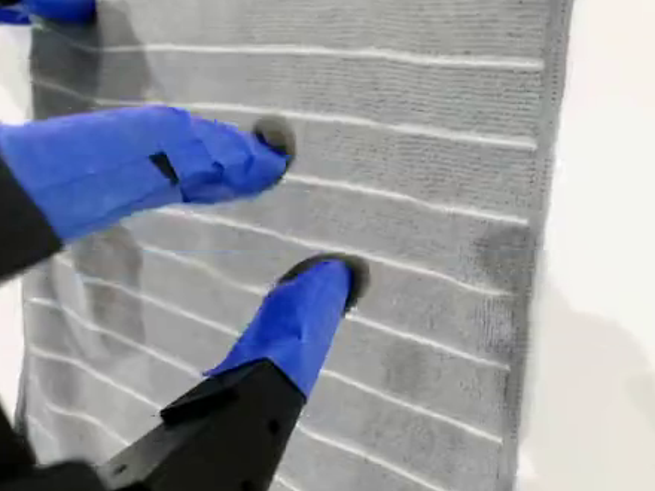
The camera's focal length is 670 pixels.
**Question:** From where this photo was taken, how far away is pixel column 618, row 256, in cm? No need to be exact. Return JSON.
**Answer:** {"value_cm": 20}

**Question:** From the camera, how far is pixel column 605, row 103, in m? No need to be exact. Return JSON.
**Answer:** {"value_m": 0.20}

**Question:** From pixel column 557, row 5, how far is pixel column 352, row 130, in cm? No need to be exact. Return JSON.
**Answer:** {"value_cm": 9}

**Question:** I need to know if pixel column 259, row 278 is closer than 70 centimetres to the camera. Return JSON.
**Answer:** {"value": true}

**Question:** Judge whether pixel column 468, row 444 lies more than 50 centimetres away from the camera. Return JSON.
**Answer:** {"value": false}

